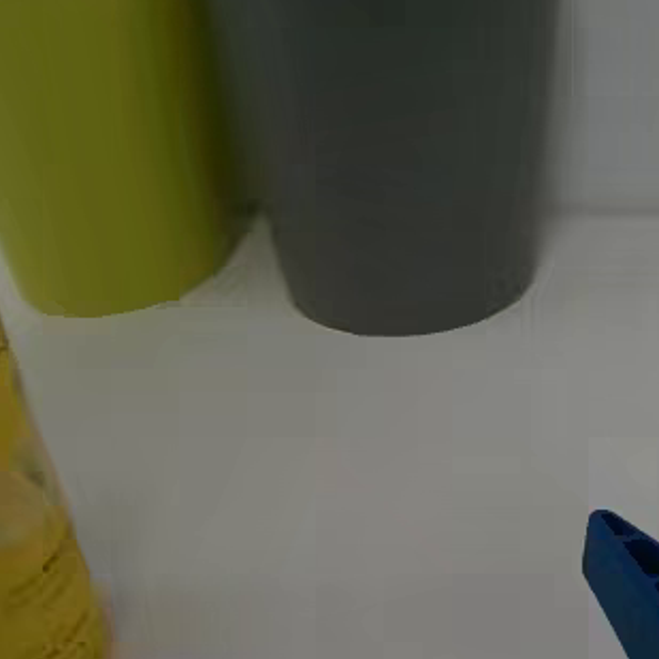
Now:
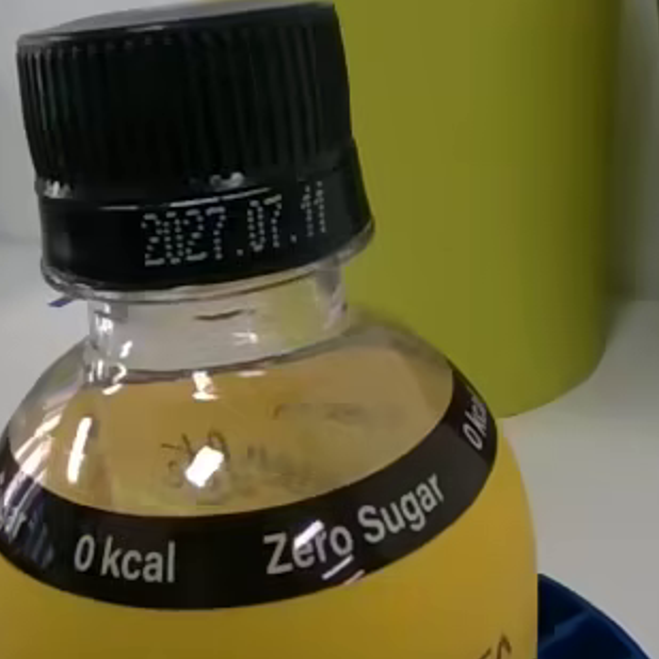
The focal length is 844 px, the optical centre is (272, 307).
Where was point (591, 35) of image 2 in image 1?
[183, 33]
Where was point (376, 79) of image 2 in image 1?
[31, 68]
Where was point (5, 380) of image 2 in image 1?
out of view
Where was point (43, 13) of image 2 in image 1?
out of view
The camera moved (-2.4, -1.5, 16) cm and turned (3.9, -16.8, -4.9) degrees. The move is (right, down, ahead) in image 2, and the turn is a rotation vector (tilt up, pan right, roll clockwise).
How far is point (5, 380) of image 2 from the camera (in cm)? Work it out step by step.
In image 1: out of view, so can't triangulate
Depth by eye: about 54.9 cm
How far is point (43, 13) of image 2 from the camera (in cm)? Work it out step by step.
In image 1: out of view, so can't triangulate
Depth by eye: about 73.0 cm
